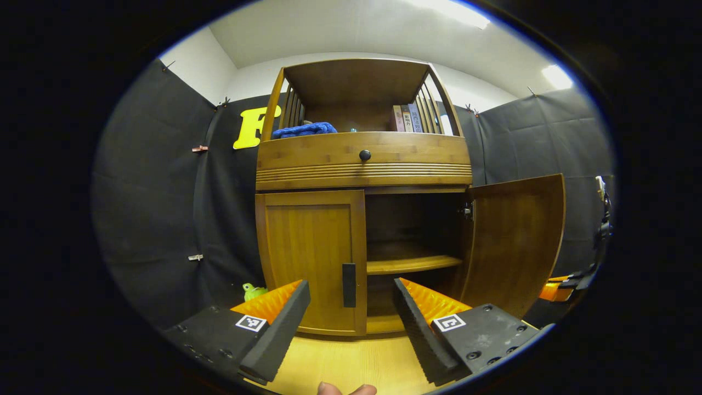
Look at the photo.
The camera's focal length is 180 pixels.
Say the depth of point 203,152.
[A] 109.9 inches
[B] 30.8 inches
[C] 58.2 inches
B
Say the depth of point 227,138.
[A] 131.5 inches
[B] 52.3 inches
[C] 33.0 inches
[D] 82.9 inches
C
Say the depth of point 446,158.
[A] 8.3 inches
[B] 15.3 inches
B
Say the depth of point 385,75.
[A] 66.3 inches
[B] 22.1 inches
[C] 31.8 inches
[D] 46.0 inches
B
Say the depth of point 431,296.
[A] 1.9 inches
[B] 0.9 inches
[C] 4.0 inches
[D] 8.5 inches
C
